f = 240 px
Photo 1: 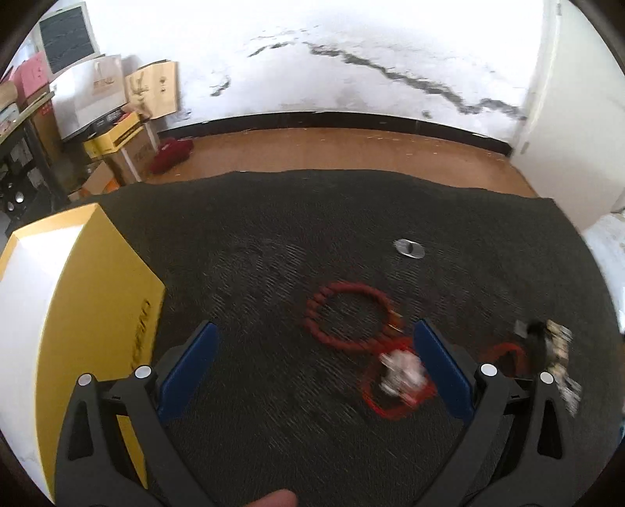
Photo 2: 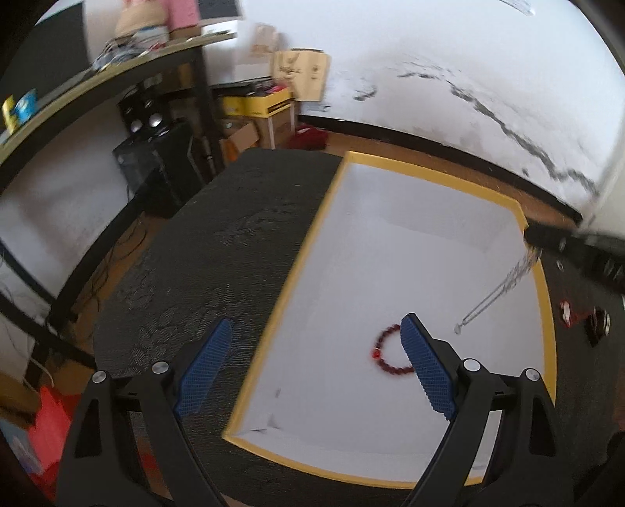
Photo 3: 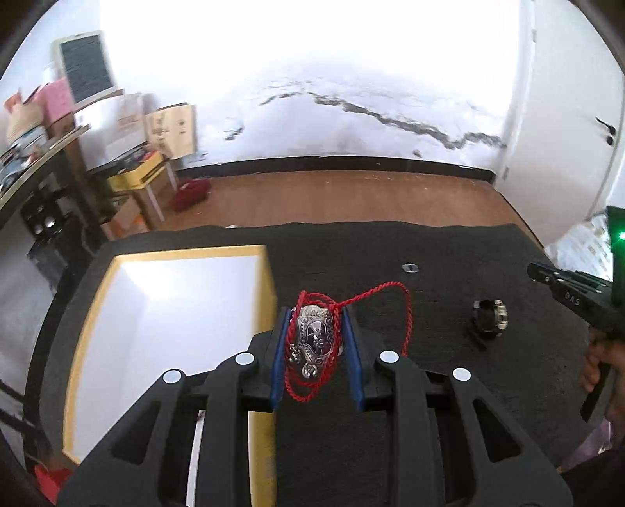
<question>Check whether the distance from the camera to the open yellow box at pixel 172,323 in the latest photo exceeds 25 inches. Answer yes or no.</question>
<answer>no</answer>
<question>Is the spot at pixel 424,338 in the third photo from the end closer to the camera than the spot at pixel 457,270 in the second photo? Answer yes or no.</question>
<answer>yes</answer>
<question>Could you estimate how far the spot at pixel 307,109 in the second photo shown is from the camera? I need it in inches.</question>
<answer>about 57.3 inches</answer>
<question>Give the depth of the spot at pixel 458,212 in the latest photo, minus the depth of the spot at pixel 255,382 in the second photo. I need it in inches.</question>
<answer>44.6 inches</answer>
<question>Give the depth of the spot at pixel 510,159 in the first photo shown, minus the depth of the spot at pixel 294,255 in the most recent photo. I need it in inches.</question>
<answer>31.8 inches</answer>
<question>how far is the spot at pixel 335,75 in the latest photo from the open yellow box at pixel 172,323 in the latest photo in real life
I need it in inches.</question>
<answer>about 56.5 inches</answer>
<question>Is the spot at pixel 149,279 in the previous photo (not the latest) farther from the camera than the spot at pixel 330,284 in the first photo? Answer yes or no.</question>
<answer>yes</answer>
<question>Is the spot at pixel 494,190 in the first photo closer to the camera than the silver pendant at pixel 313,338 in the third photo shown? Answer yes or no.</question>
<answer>no</answer>
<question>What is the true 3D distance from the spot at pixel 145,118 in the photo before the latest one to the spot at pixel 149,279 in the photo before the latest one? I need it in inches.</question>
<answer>about 30.0 inches</answer>
